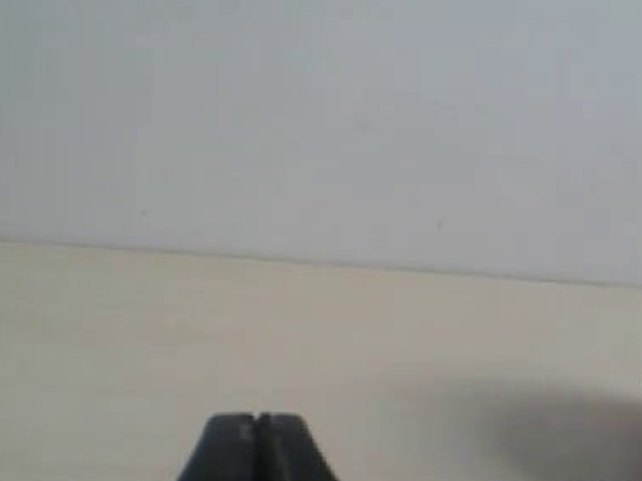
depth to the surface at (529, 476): 48.1cm
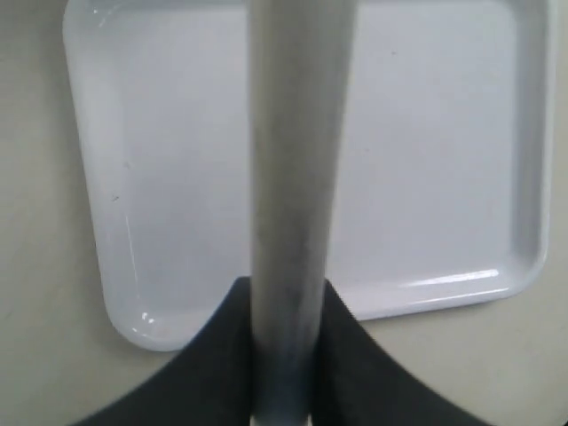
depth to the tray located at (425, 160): 25.4cm
